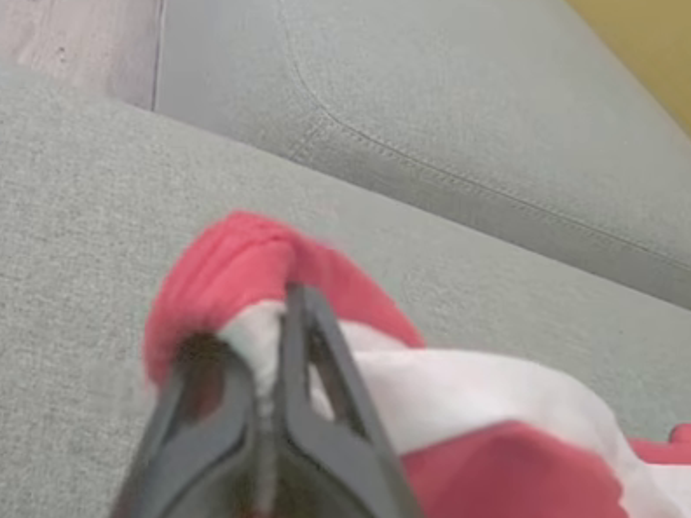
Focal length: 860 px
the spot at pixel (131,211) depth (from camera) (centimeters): 32.1
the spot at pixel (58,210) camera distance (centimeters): 29.8
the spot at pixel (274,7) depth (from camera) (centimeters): 73.5
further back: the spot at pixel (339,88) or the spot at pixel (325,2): spot at pixel (325,2)
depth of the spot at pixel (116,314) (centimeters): 26.9
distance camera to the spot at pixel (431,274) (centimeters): 39.7
